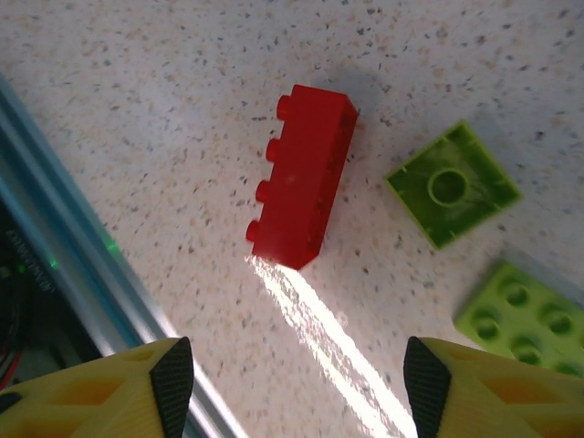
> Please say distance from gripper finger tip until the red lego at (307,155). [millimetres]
65
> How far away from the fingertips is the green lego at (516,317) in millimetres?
85
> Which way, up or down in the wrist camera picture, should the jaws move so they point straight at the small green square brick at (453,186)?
up
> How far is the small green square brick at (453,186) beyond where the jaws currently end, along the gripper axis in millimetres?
46
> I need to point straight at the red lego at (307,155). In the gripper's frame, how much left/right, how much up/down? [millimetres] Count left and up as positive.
(-3, 39)
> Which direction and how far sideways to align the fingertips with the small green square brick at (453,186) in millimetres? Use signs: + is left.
-53
